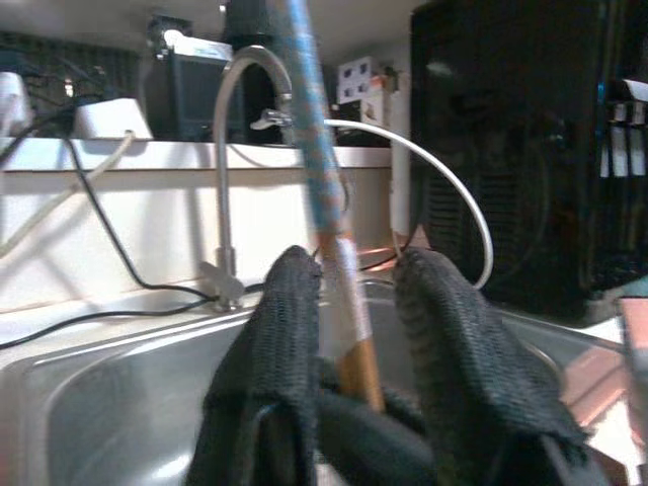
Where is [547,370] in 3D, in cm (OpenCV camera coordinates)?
(22.9, 12.6, 42.8)

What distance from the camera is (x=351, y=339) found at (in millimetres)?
118

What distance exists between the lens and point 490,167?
57.9cm

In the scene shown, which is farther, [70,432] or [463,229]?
[463,229]

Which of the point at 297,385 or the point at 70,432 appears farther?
the point at 70,432

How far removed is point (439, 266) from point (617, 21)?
1.826 feet

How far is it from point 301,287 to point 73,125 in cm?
52.1

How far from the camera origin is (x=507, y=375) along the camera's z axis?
6.0 cm

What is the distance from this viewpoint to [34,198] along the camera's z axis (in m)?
0.475

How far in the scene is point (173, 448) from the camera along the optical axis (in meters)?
0.497

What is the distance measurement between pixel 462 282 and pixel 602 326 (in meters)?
0.569

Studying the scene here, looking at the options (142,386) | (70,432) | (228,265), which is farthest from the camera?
(228,265)

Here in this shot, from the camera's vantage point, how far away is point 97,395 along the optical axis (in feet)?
1.391

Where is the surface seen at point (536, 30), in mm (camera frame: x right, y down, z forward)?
(258, -273, 500)

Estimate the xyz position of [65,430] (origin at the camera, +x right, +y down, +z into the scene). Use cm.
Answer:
(-23.7, 16.3, 36.6)

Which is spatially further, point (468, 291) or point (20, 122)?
point (20, 122)

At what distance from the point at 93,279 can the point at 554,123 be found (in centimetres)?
62.4

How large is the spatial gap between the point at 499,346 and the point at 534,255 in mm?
550

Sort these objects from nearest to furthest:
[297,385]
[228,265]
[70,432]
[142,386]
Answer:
1. [297,385]
2. [70,432]
3. [142,386]
4. [228,265]

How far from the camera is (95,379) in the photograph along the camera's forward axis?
0.427 m

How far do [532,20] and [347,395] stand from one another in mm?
559

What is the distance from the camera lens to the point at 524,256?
56.2 centimetres

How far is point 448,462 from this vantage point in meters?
0.065
